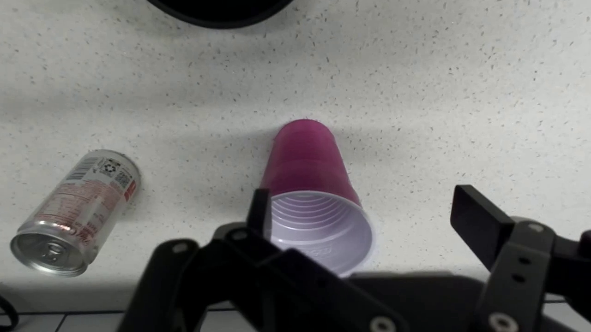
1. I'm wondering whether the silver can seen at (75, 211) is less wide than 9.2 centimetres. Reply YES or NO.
YES
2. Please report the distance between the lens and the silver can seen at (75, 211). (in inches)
10.3 inches.
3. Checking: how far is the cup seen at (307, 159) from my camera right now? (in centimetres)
The camera is 23.7 centimetres from the cup seen at (307, 159).
